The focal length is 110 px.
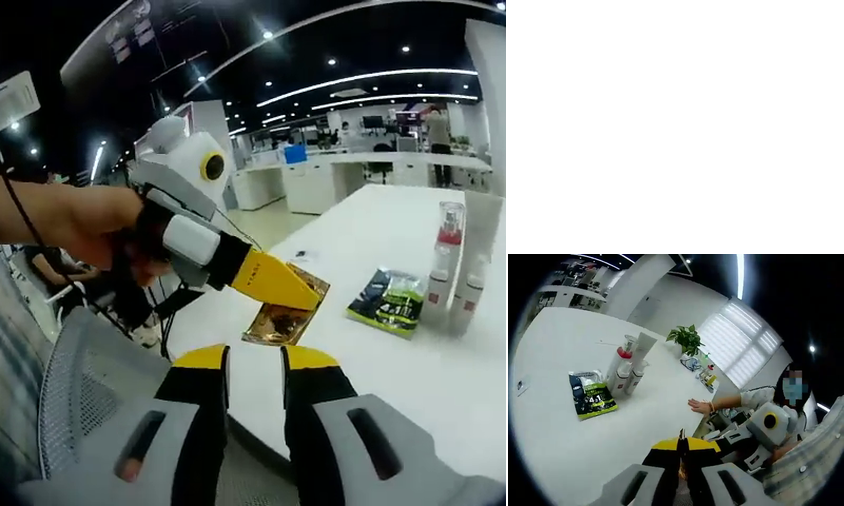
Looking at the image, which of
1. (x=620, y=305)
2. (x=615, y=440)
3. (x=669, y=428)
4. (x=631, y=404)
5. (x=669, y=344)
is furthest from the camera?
(x=620, y=305)

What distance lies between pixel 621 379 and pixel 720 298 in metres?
3.081

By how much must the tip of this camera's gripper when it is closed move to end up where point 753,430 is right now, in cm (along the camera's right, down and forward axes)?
(13.1, 2.8, 3.2)

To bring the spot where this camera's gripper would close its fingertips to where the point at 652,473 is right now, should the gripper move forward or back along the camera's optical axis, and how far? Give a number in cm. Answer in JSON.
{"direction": "back", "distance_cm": 7.6}

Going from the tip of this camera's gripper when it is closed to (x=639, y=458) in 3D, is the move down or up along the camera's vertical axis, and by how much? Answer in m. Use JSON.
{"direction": "down", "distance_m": 0.113}

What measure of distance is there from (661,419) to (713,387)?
0.996m

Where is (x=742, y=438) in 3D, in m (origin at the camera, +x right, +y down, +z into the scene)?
(0.103, 0.086, 0.150)

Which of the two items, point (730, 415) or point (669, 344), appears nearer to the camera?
point (669, 344)

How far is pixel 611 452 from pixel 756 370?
2.719 metres

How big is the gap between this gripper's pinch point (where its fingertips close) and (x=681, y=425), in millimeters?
288

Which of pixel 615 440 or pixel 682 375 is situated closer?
pixel 615 440

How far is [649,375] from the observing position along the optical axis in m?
0.506

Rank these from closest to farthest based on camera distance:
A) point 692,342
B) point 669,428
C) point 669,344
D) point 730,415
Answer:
point 669,428
point 692,342
point 669,344
point 730,415

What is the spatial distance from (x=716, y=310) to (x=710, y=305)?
206mm

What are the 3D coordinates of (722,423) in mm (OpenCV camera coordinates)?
(672, 591, 1635)

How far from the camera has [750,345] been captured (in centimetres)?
205.5

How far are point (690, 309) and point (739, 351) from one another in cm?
163.6

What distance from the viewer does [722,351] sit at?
2.290 metres

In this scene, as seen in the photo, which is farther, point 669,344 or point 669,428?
point 669,344

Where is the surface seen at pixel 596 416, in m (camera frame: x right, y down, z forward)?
(-0.199, 0.069, 0.198)

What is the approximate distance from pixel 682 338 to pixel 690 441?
1.091 meters

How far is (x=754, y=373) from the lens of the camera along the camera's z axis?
83.32 inches

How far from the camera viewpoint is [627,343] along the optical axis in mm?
231

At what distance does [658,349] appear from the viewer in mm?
921

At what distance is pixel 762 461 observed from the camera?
0.104 m

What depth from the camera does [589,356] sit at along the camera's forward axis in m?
0.293

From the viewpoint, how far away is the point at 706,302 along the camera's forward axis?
7.133ft
